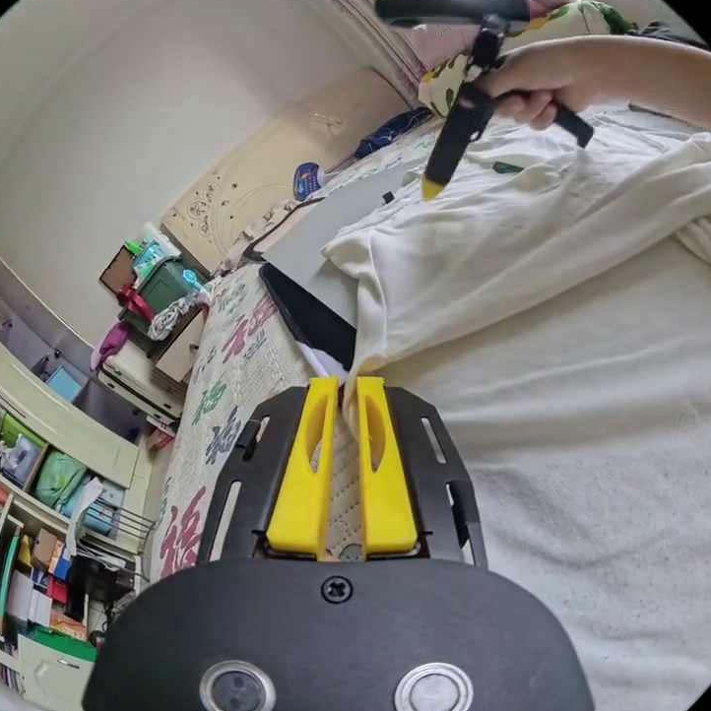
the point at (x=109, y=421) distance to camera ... 205 centimetres.
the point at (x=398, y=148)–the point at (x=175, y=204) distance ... 178 centimetres.
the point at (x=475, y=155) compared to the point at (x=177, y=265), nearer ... The point at (x=475, y=155).
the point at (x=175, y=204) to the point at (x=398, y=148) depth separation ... 57 centimetres.
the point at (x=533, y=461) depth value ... 12 centimetres.
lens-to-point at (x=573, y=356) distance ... 13 centimetres.
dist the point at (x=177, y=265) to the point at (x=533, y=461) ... 232 centimetres.
